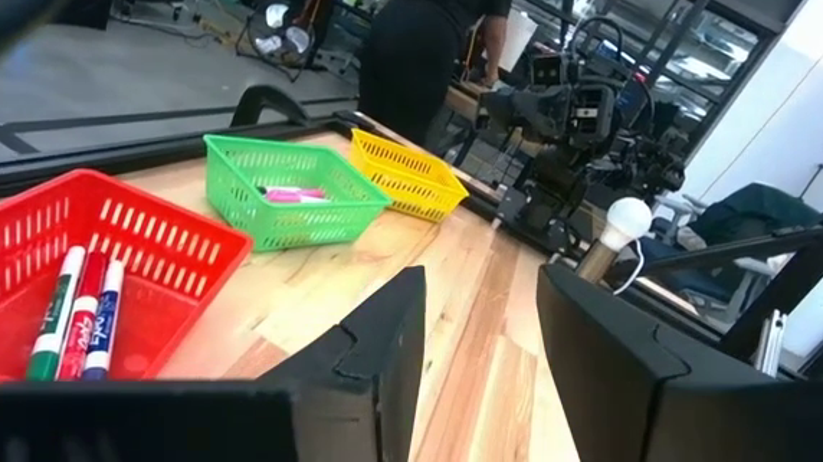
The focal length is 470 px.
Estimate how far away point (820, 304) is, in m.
3.177
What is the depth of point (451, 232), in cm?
64.0
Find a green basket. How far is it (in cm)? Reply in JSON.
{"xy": [314, 166], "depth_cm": 51.8}
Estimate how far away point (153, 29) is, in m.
3.640
